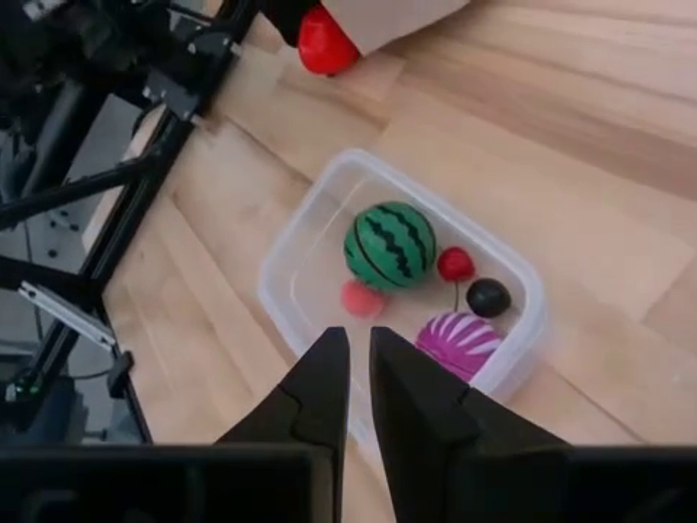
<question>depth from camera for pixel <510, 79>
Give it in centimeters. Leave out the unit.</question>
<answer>34.8</answer>
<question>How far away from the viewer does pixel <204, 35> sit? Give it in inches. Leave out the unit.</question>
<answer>25.0</answer>
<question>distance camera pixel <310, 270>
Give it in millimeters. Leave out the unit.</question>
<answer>350</answer>
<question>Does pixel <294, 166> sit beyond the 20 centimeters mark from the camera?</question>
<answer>Yes.</answer>
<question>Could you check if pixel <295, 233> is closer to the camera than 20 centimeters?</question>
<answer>No.</answer>
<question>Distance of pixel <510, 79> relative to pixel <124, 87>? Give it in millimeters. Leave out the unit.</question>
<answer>823</answer>
